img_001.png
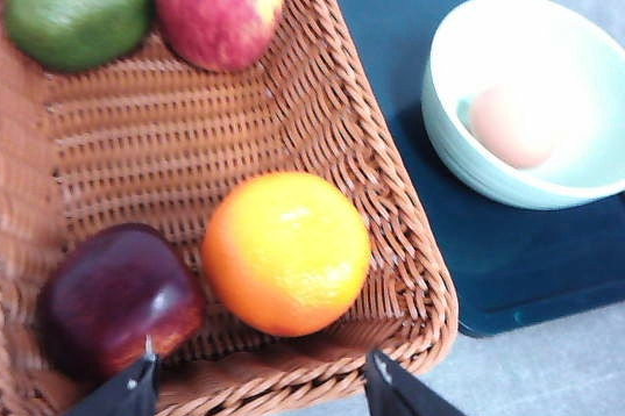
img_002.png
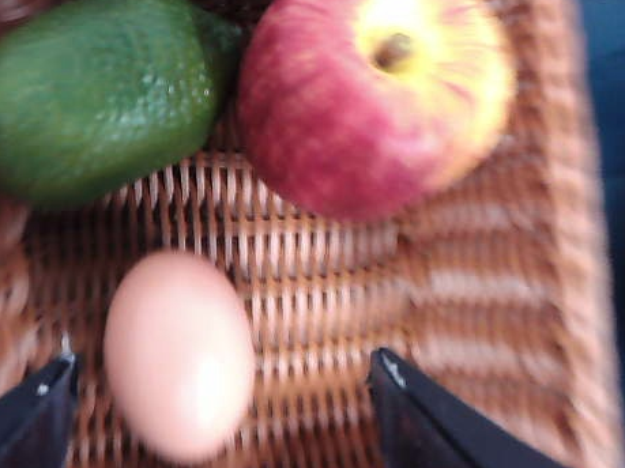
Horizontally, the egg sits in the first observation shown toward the right.
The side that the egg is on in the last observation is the left.
